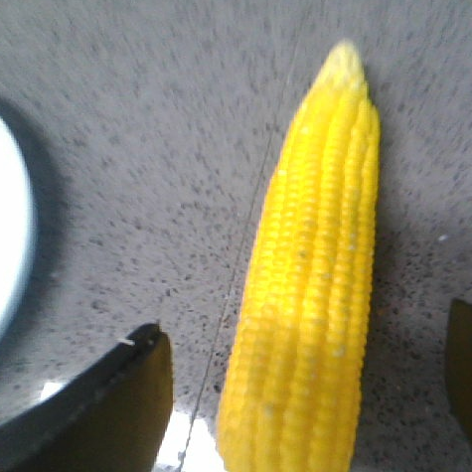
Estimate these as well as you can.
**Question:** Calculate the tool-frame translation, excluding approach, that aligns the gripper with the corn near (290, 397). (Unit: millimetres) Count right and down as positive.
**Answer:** (-7, 38)

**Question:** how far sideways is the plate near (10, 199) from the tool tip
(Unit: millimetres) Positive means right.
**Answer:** -135

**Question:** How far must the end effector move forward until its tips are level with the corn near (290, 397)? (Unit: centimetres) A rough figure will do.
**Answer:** 3

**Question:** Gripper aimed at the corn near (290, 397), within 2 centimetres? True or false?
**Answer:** false

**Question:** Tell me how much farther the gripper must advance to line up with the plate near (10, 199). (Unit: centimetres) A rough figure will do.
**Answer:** 11

